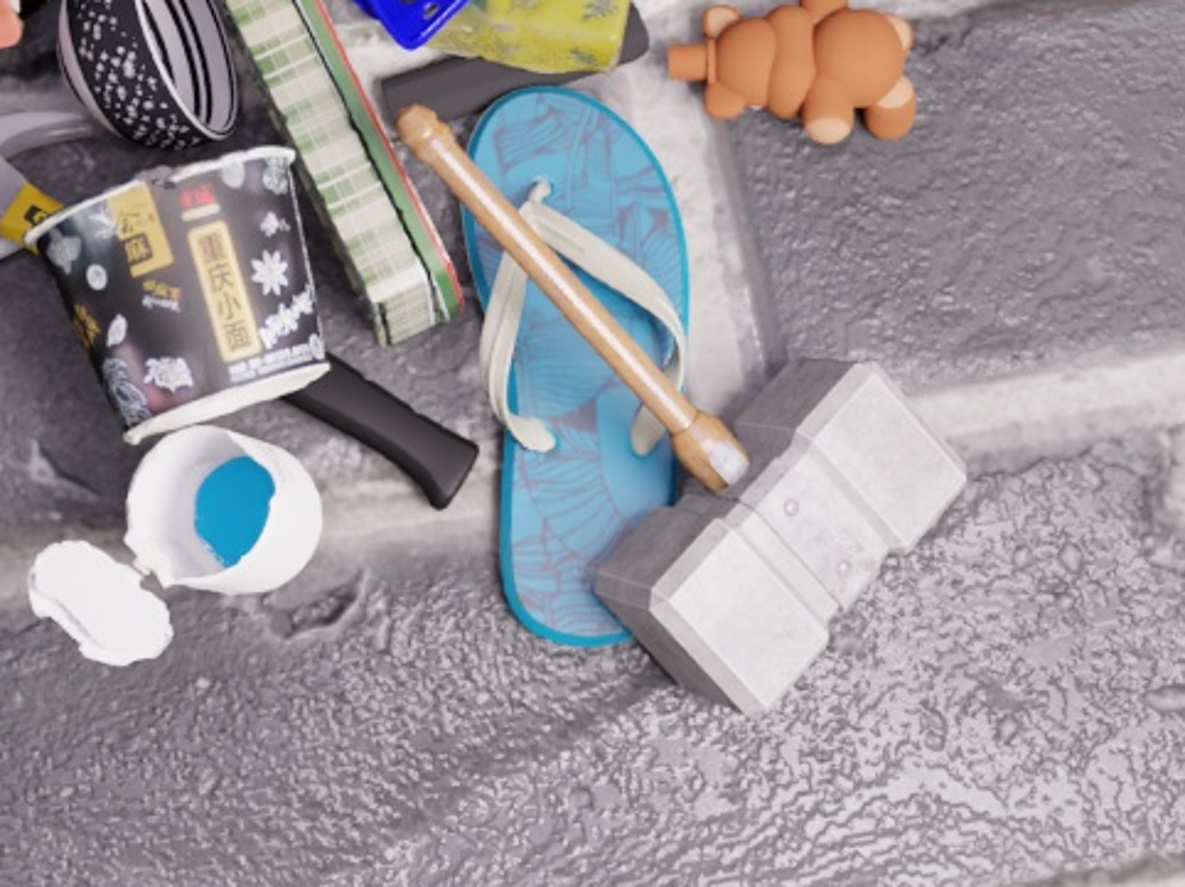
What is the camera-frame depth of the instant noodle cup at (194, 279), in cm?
109.0
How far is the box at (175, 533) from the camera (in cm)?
107.7
